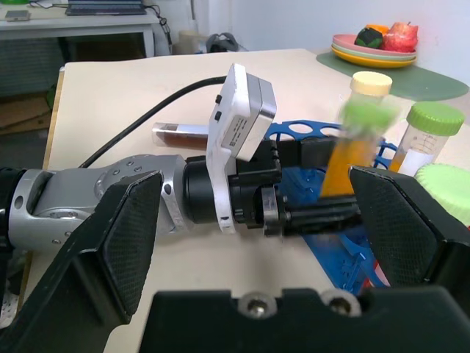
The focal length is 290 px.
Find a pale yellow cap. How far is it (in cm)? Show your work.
Location: (366, 82)
Edge pixels: (352, 79), (390, 87)
Span in pixels = √((390 − 352)² + (87 − 79)²) = 39 px
Physical span ≈ 3.2 cm
Distance from the camera = focal length × physical span ÷ span in pixels = 290 × 3.2 ÷ 39 = 23.8 cm
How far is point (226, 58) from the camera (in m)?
0.716
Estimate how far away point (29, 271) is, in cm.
23.0
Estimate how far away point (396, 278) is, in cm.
7.7
